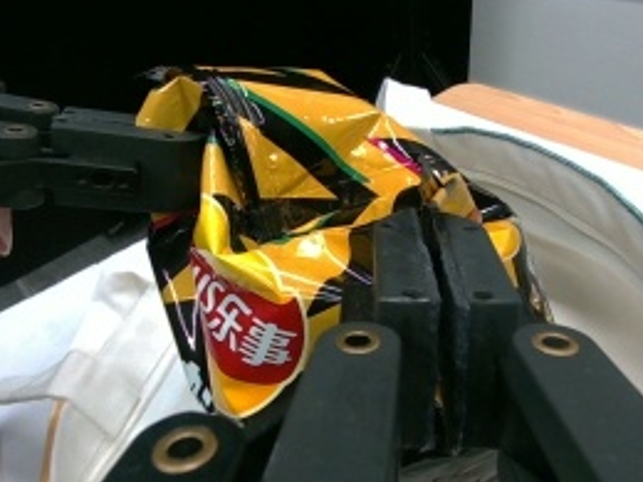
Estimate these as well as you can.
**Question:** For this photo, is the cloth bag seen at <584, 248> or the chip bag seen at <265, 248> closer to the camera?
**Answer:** The chip bag

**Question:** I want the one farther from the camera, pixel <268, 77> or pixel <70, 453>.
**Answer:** Pixel <70, 453>

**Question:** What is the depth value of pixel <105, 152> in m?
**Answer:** 0.149 meters

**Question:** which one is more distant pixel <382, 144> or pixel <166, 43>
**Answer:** Pixel <166, 43>

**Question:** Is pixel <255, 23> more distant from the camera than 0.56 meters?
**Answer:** Yes

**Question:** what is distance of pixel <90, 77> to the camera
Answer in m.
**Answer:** 1.169 meters

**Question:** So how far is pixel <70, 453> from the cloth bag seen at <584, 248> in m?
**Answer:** 0.229 meters

